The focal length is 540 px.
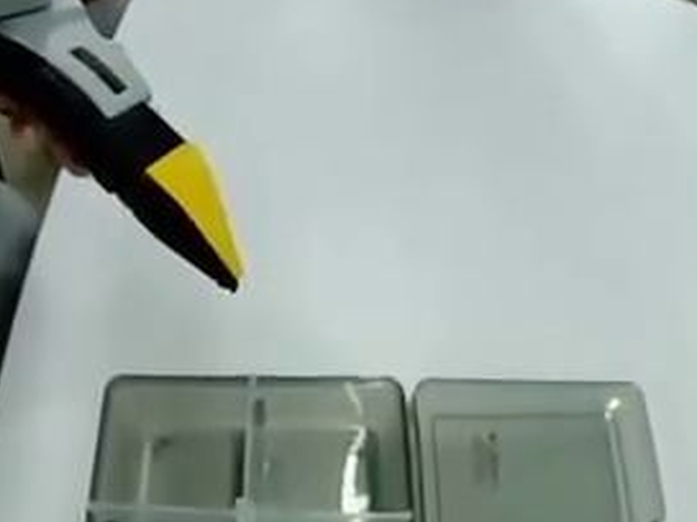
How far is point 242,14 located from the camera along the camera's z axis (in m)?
0.47

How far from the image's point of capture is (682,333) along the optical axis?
0.942 feet

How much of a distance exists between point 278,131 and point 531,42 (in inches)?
11.22

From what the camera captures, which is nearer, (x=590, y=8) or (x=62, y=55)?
(x=62, y=55)

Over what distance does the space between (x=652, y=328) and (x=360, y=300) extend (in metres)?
0.18

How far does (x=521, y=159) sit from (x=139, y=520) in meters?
0.32

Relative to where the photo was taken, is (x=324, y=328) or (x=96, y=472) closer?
(x=96, y=472)

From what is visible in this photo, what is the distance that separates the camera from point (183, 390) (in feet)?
0.64

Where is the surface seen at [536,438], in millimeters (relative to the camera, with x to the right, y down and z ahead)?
(83, 71, 213)

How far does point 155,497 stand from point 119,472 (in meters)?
0.04

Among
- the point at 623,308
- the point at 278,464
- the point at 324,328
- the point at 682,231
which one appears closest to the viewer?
the point at 278,464

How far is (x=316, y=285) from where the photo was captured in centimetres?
28.3

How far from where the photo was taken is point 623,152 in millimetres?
386

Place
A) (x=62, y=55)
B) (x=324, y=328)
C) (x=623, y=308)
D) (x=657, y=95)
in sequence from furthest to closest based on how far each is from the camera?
(x=657, y=95) → (x=623, y=308) → (x=324, y=328) → (x=62, y=55)

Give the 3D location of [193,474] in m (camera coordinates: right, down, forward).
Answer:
(-0.066, 0.093, 0.216)

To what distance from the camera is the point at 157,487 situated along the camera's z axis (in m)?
0.21

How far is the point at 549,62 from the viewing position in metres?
0.46

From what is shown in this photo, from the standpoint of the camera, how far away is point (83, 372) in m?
0.24

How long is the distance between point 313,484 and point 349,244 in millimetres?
134

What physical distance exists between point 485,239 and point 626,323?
97 mm

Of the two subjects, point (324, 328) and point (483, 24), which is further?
point (483, 24)

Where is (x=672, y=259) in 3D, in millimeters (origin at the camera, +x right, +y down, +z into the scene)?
(222, -11, 323)

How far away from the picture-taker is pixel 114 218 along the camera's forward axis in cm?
30.3
